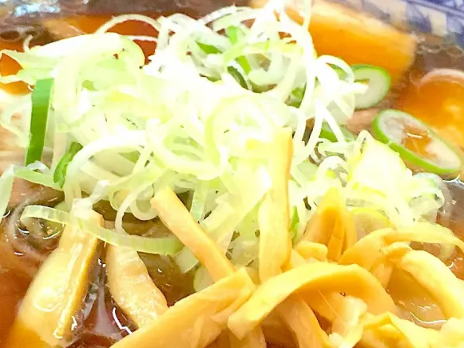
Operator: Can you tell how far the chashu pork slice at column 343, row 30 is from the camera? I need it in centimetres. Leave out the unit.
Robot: 27
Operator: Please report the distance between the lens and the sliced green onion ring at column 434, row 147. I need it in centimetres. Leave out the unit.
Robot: 23
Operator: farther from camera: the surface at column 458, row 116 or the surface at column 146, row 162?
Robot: surface at column 458, row 116
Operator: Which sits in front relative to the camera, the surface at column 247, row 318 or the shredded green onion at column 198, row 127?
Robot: surface at column 247, row 318
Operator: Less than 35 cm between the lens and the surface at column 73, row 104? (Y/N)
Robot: Y.
